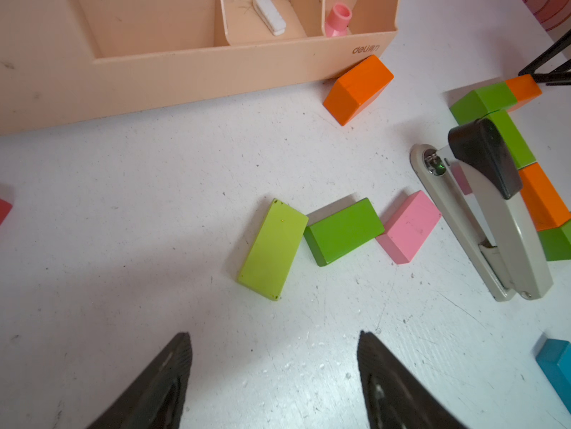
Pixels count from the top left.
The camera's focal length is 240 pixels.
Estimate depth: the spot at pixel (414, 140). The spot at pixel (414, 140) is at a depth of 25.4 cm.
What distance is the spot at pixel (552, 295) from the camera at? The range from the camera to the spot at pixel (552, 295) is 25.1 cm.
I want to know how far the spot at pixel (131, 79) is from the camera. The camera sees the spot at pixel (131, 79) at a depth of 14.0 cm.
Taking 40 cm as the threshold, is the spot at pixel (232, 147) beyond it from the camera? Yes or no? No.
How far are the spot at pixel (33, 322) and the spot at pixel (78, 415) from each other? The spot at pixel (78, 415) lies at a distance from the spot at pixel (33, 322) of about 5.1 cm.
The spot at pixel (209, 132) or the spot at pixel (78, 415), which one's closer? Of the spot at pixel (78, 415) and the spot at pixel (209, 132), the shallower in depth is the spot at pixel (78, 415).
